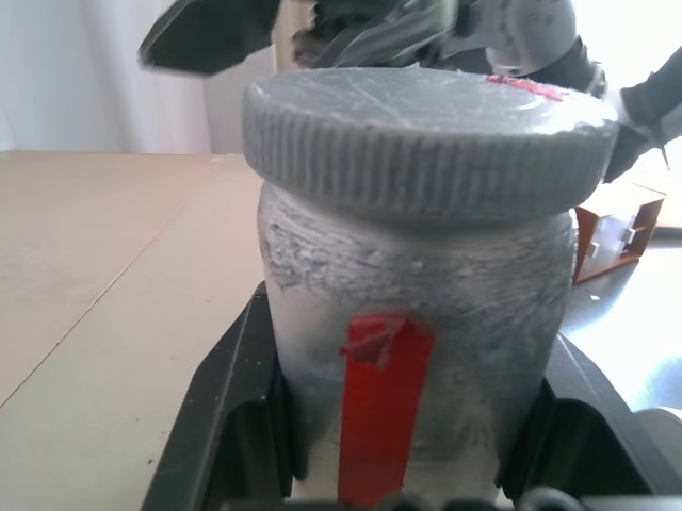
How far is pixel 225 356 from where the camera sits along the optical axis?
65mm

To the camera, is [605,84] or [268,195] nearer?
[268,195]

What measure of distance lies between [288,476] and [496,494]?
35mm

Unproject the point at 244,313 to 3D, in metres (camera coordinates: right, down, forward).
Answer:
(-0.017, 0.010, 0.075)

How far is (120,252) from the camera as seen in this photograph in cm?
41.0

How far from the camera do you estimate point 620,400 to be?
2.37 inches

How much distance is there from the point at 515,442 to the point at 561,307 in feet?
0.076

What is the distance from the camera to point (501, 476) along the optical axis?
0.069 meters

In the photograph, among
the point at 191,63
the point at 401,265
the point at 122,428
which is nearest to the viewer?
the point at 401,265

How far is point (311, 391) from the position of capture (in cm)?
6.1

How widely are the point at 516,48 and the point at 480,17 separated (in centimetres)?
3.8

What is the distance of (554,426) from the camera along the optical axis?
61mm

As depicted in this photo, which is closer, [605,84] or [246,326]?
[246,326]

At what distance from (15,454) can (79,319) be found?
11.9 centimetres

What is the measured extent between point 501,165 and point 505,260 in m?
0.013

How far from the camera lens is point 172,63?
0.431 ft

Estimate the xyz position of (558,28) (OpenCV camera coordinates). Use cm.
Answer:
(12.9, -13.6, 24.6)

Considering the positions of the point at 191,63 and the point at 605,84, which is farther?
the point at 605,84

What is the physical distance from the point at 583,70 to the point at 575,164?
0.909ft

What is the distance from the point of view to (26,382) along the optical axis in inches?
10.62

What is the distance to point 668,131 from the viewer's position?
1.037ft

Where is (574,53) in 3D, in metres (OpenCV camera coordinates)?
(0.148, -0.129, 0.263)

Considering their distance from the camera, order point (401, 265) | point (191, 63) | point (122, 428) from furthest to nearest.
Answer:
point (122, 428)
point (191, 63)
point (401, 265)
